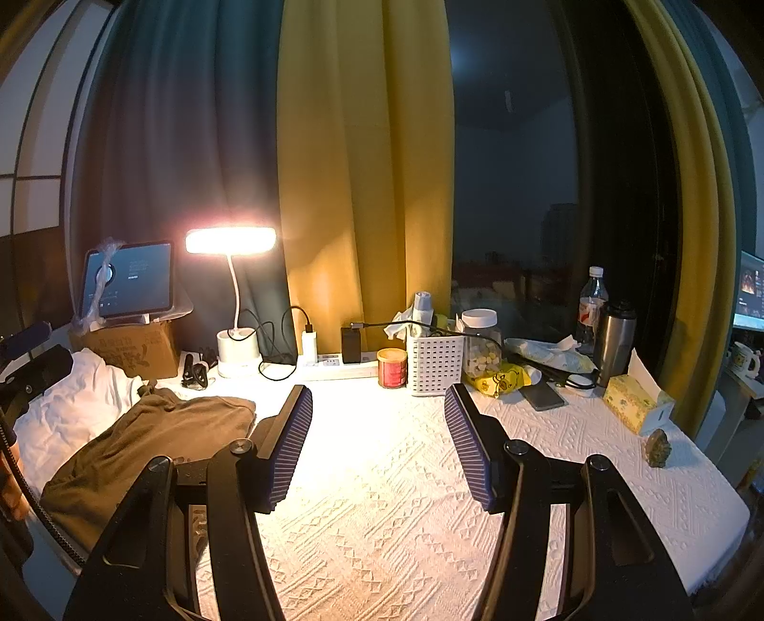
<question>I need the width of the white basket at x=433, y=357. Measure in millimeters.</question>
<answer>96 mm</answer>
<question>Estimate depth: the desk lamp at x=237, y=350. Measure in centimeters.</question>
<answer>58.9 cm</answer>
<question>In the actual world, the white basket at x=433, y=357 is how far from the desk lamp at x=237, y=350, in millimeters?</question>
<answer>413 mm</answer>
